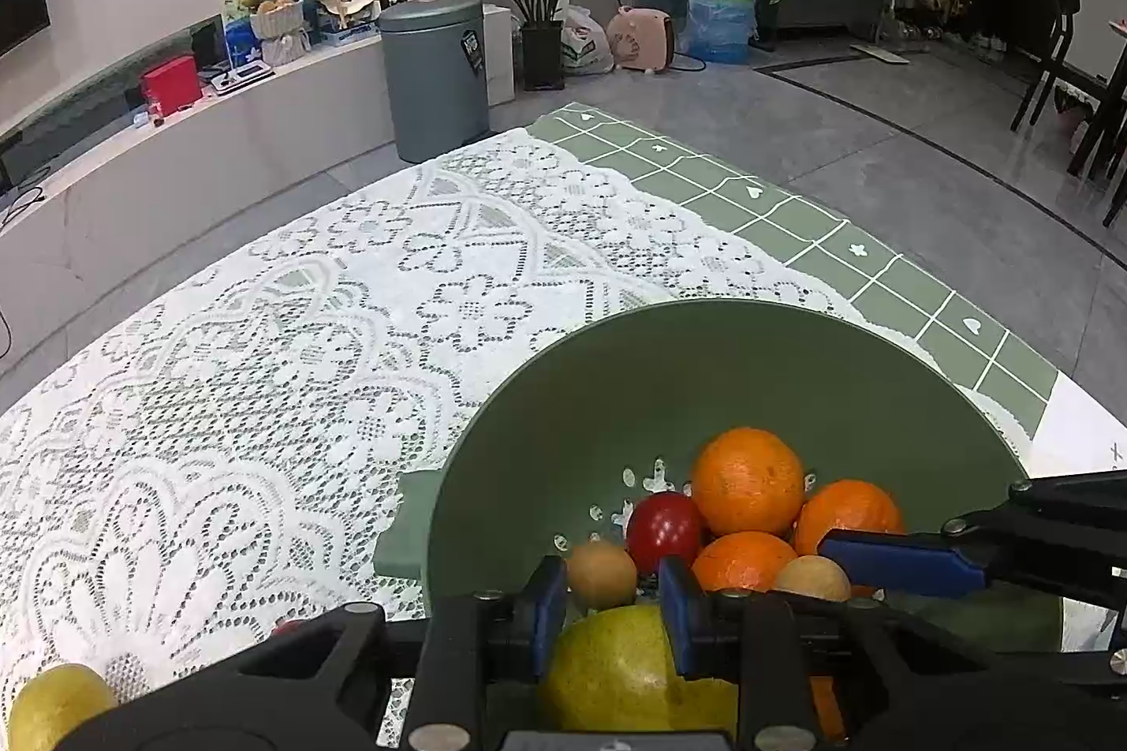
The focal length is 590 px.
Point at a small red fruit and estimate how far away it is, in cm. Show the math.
Location: (666, 523)
Opposite edges: (625, 540), (702, 521)
Apparent size = √((702 - 625)² + (540 - 521)²) = 79 px
Actual size ≈ 3.0 cm
Distance from the camera = focal length · actual size / apparent size = 590 · 3.0 / 79 = 22.4 cm
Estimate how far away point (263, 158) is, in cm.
111.2
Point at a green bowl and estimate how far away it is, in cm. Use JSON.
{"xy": [640, 388], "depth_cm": 22.4}
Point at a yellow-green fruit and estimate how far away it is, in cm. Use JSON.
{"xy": [609, 680], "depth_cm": 13.7}
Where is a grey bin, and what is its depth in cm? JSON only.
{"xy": [434, 39], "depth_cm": 104.6}
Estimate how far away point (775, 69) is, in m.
1.937
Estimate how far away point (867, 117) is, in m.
1.683
